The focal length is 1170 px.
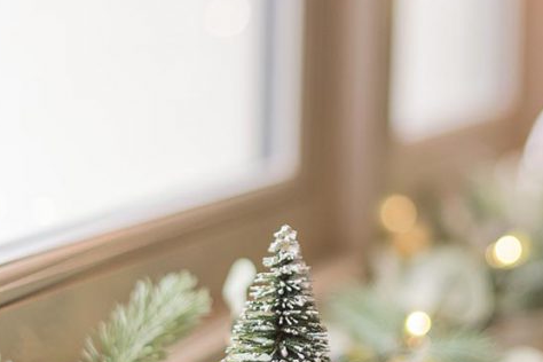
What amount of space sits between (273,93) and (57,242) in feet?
1.03

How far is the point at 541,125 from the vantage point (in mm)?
1240

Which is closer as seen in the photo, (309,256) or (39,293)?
(39,293)

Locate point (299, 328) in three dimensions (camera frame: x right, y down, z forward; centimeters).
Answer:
(1, 7, 54)

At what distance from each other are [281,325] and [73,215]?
0.75 ft

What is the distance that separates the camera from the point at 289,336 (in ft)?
1.76

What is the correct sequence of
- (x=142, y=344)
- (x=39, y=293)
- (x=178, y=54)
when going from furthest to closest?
(x=178, y=54)
(x=39, y=293)
(x=142, y=344)

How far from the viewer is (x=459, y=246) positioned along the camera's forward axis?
104cm

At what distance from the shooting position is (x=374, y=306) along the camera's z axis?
31.3 inches

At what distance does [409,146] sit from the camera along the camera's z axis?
3.70 ft

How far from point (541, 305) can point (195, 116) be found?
0.34 metres

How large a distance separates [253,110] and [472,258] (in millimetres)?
228

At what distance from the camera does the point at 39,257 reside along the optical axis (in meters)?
0.66

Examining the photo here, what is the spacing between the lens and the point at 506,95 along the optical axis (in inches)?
54.9

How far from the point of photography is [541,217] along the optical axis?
3.52ft

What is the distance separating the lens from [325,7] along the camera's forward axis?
39.1 inches

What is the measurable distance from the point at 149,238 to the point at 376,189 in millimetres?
314

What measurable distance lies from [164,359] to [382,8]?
0.50 m

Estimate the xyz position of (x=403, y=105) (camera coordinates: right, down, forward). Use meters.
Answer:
(0.13, -0.07, 1.16)

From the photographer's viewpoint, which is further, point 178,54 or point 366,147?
point 366,147

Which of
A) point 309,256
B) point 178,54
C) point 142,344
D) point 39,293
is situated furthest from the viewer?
point 309,256

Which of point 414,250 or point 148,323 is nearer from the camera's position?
point 148,323

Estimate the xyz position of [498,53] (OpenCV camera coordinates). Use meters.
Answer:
(0.27, -0.15, 1.38)
